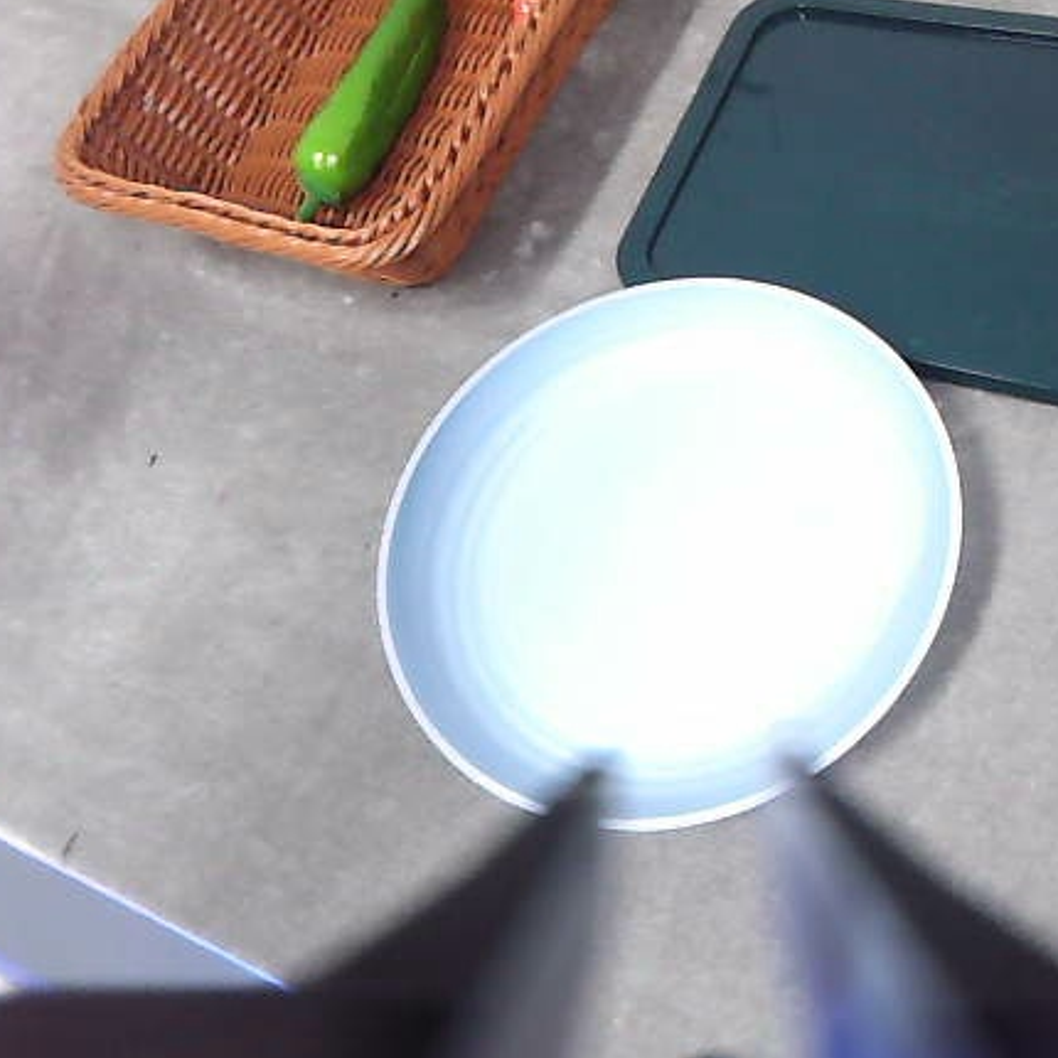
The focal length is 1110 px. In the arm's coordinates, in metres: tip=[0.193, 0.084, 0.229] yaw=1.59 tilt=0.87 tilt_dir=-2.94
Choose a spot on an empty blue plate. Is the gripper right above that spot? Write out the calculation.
Empty blue plate: at (672, 542)
Spot straight below the gripper: (857, 1022)
Error right in the image ~ -0.055 m
Error up in the image ~ 0.156 m
Image right, in the arm's axes = (cos(yaw), sin(yaw)) = (cos(1.59), sin(1.59)) = (-0.019, 1.000)
Image up, in the arm's axes = (-sin(yaw), cos(yaw)) = (-1.000, -0.019)
Move = error right * image right + error up * image up = -0.055 * (-0.019, 1.000) + 0.156 * (-1.000, -0.019) = (-0.155, -0.058) m
Target = tip + move = (0.193, 0.084) + (-0.155, -0.058) = (0.038, 0.026) m
Length of the move = sqrt((-0.155)**2 + (-0.058)**2) = 0.165 m
Lined up (within 0.02 m)? 0.165 >= 0.02, so no
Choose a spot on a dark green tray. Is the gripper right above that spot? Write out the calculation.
Dark green tray: at (1046, 198)
Spot straight below the gripper: (857, 1022)
Error right in the image ~ 0.086 m
Error up in the image ~ 0.277 m
Image right, in the arm's axes = (cos(yaw), sin(yaw)) = (cos(1.59), sin(1.59)) = (-0.019, 1.000)
Image up, in the arm's axes = (-sin(yaw), cos(yaw)) = (-1.000, -0.019)
Move = error right * image right + error up * image up = 0.086 * (-0.019, 1.000) + 0.277 * (-1.000, -0.019) = (-0.279, 0.081) m
Target = tip + move = (0.193, 0.084) + (-0.279, 0.081) = (-0.086, 0.165) m
Length of the move = sqrt((-0.279)**2 + 0.081**2) = 0.291 m
Lined up (within 0.02 m)? 0.291 >= 0.02, so no
